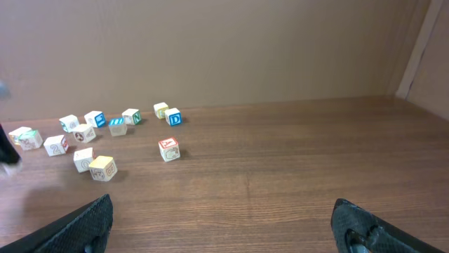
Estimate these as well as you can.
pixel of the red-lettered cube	(169,148)
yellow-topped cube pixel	(102,167)
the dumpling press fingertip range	no dumpling press in view
